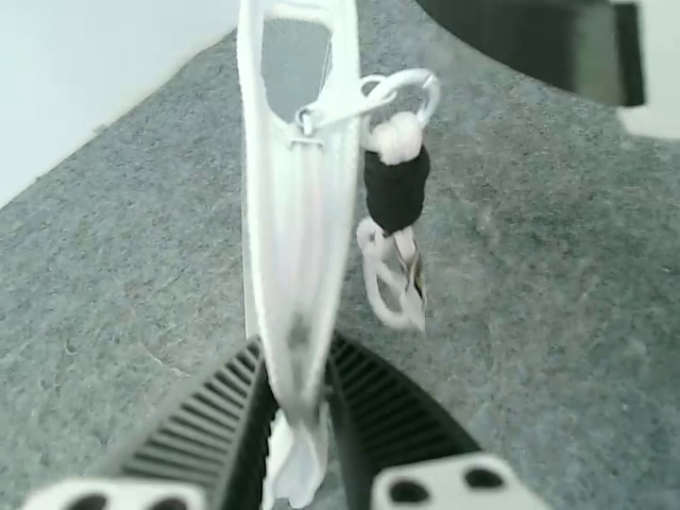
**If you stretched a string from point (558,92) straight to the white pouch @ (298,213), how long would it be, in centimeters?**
29.0 centimeters

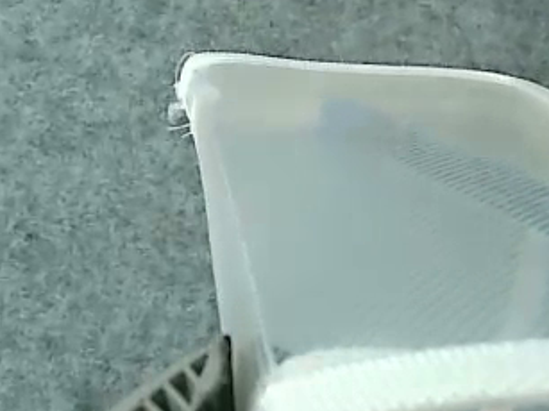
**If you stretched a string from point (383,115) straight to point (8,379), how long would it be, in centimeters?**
15.4 centimeters

